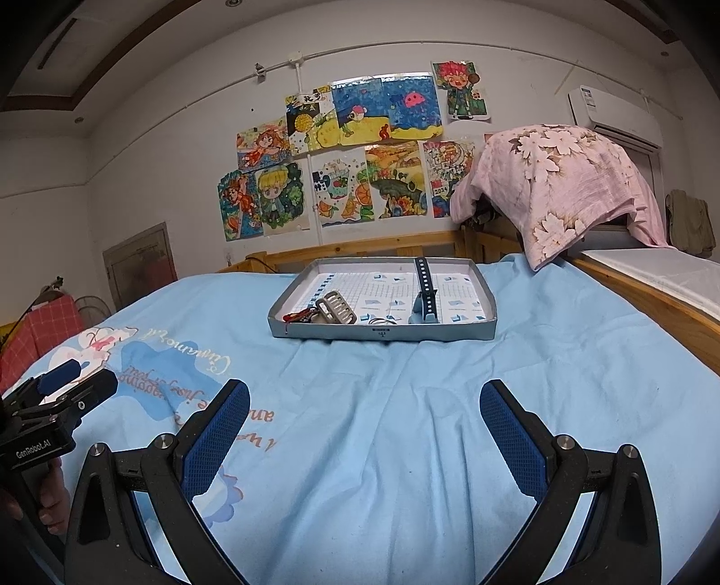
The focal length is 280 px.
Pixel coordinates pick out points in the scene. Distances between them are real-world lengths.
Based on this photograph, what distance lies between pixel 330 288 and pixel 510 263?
1.286ft

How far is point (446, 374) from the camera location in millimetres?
293

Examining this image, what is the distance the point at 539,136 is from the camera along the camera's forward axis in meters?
0.48

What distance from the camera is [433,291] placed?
0.36m

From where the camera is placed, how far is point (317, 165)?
1214 millimetres

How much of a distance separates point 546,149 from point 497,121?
834mm

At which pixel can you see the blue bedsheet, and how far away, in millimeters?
[405, 405], 259 millimeters

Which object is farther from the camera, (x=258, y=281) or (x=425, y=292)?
(x=258, y=281)

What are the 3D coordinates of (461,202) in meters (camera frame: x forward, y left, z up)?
(1.022, -0.405, 0.411)

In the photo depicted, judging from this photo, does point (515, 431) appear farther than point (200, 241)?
No

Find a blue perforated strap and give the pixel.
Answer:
(425, 288)

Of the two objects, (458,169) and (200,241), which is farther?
(200,241)

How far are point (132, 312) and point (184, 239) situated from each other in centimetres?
115.5

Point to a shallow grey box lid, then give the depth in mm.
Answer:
(387,333), 382 mm

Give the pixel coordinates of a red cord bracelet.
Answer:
[299, 316]

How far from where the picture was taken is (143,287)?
156.8 cm

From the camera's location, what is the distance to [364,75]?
40.56 inches

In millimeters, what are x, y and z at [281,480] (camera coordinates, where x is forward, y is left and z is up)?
(171, 61, -133)

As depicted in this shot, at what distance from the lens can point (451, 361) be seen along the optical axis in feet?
1.04

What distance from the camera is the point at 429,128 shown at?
1.09 m

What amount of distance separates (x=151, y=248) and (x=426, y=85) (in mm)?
1925
